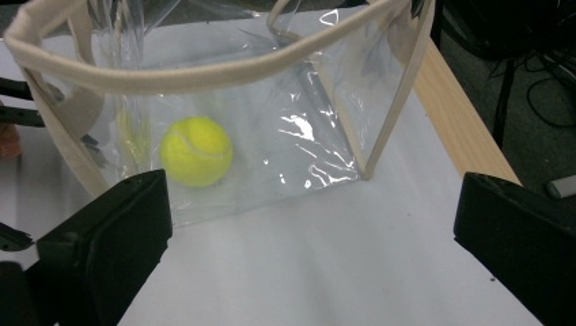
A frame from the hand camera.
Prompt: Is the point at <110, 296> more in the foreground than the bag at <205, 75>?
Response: Yes.

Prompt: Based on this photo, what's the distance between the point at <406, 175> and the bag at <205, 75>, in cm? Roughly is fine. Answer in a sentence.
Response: The distance from the point at <406, 175> to the bag at <205, 75> is 30 centimeters.

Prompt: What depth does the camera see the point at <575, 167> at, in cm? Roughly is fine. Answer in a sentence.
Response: Seen from the camera, the point at <575, 167> lies at a depth of 118 centimeters.

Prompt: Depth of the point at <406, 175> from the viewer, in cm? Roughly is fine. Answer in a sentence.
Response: The depth of the point at <406, 175> is 35 centimeters.

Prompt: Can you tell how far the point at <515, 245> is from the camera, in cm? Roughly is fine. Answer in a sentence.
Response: The point at <515, 245> sits 7 centimeters from the camera.

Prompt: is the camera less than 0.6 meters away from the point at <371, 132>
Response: Yes.

